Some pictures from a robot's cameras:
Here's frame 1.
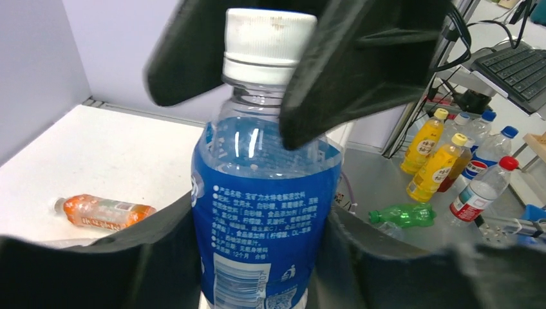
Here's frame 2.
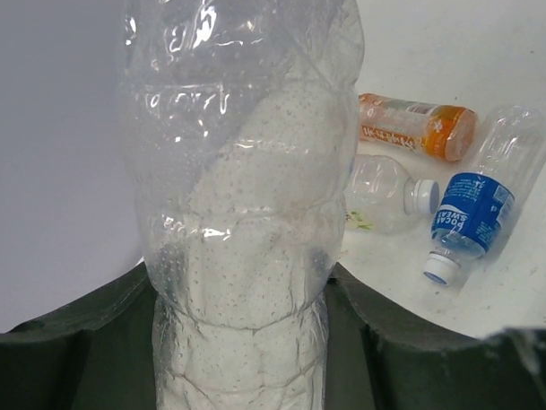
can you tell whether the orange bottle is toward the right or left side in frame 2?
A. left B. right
B. right
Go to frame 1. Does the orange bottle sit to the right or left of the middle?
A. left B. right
A. left
